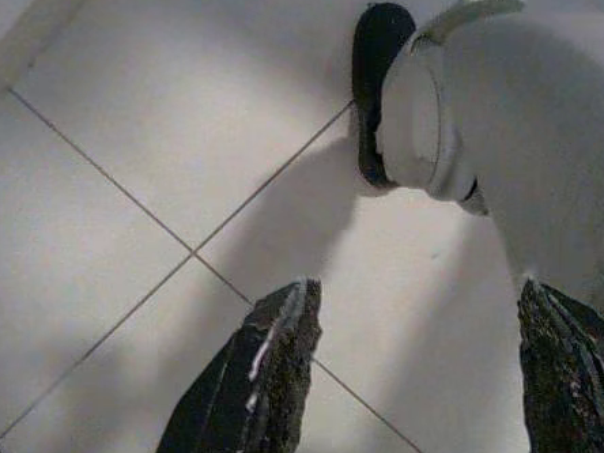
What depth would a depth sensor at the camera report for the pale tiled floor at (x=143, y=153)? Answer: 63.0 centimeters
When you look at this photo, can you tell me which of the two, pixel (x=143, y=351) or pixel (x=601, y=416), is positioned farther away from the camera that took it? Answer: pixel (x=143, y=351)
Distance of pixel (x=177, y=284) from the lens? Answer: 67.4 centimeters
